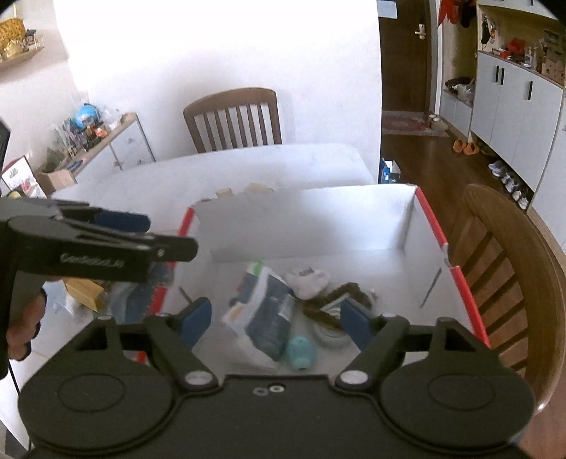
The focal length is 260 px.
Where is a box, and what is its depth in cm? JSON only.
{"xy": [436, 279], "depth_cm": 23.1}
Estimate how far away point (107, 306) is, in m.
0.354
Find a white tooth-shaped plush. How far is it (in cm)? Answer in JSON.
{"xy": [307, 279], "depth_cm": 30.1}
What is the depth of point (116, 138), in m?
1.032
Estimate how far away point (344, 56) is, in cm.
96.8
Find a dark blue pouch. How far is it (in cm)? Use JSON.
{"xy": [268, 310], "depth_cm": 27.3}
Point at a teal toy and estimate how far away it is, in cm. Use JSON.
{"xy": [301, 352], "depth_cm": 25.0}
